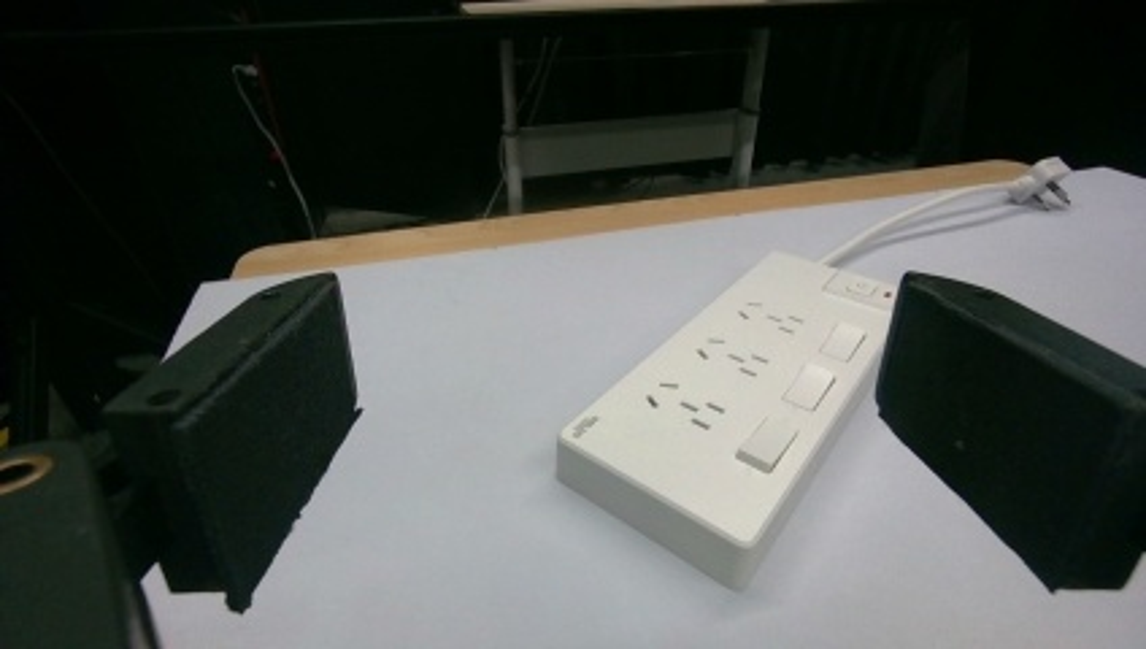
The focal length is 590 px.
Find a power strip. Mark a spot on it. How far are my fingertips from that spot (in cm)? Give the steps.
Where the fingertips would meet: at (625, 335), depth ≈ 11.2 cm
Power strip: at (693, 450), depth ≈ 23.6 cm
Forward = object depth − fingertip depth = 23.6 − 11.2 = 12.4 cm
Right of the fingertips ≈ 3.8 cm
Down from the fingertips ≈ 4.8 cm
Distance = √(forward² + right² + down²) = √(12.4² + 3.8² + 4.8²) = 13.8 cm
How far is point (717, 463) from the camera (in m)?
0.229
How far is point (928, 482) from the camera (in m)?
0.249
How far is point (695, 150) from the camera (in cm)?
198.1
